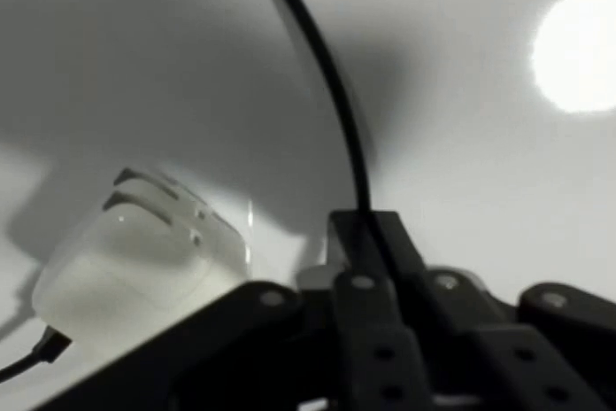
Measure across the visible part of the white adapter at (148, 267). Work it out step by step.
Actual size ≈ 5.0 cm
Opposite edges: (83, 345), (204, 202)
Size in pixels = sqrt((204 - 83)^2 + (345 - 202)^2) = 187 px
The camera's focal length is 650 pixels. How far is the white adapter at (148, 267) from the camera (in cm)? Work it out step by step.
Distance from the camera = focal length * actual size / size in pixels = 650 * 5.0 / 187 = 17.4 cm
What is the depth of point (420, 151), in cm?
18.5
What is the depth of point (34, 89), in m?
0.174
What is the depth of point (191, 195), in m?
0.187
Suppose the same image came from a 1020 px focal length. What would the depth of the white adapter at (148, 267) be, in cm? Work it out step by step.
Distance from the camera = focal length * actual size / size in pixels = 1020 * 5.0 / 187 = 27.3 cm
